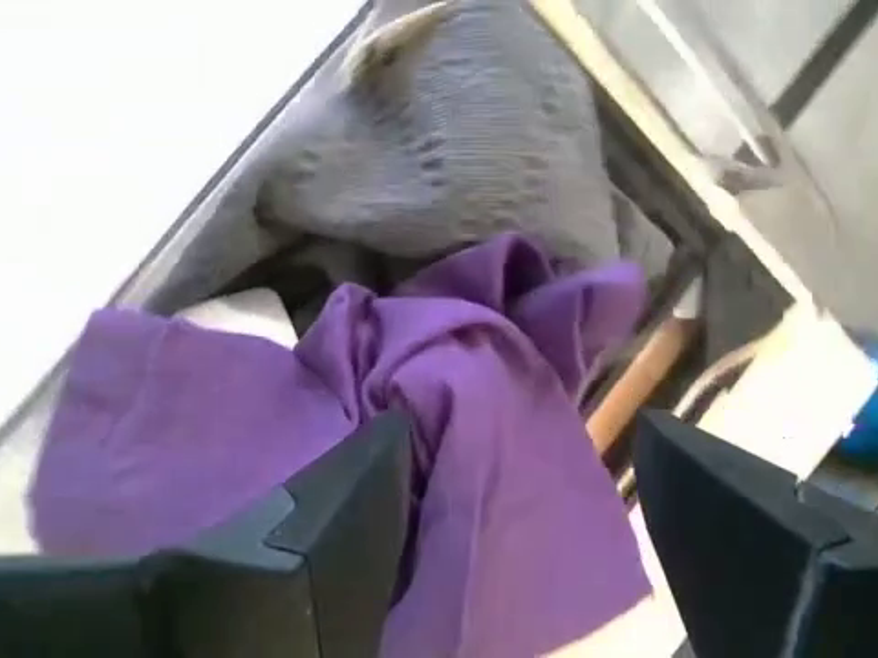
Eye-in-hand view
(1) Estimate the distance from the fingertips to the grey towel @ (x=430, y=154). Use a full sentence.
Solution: The separation between the fingertips and the grey towel @ (x=430, y=154) measures 3.5 inches.
